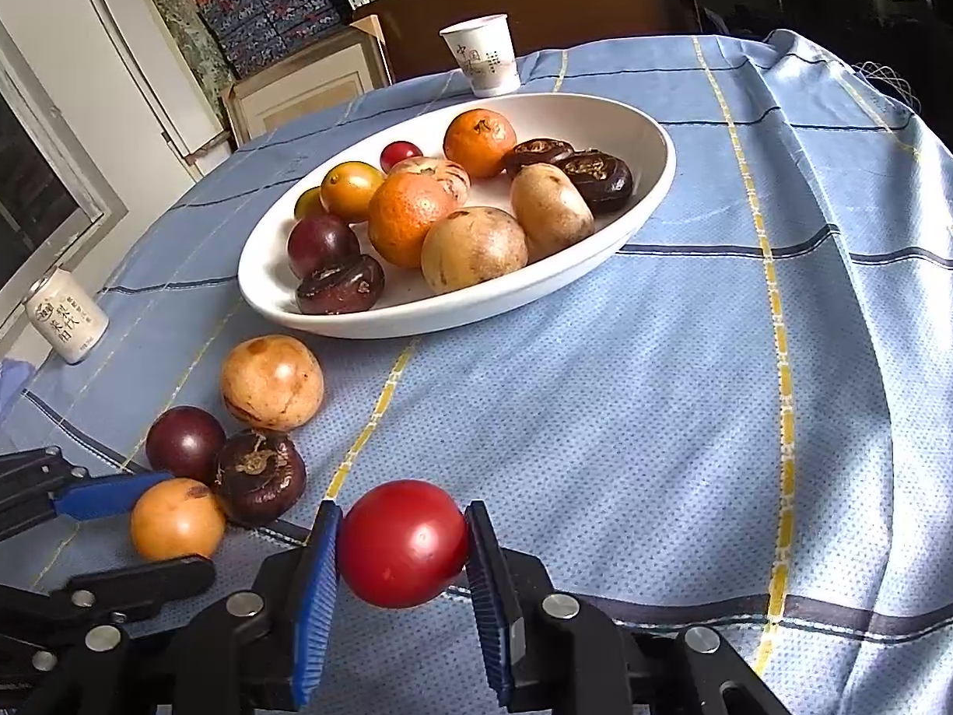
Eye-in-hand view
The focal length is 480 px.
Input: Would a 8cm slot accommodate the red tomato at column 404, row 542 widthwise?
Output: Yep.
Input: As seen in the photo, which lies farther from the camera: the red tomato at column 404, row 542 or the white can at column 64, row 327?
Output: The white can.
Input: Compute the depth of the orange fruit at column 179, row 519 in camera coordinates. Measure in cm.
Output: About 16.4cm.
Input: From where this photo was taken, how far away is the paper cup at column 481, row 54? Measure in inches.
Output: About 15.2in.
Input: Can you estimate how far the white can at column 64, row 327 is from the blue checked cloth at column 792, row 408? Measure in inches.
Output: About 20.8in.
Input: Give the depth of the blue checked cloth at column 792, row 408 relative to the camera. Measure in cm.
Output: About 12.2cm.
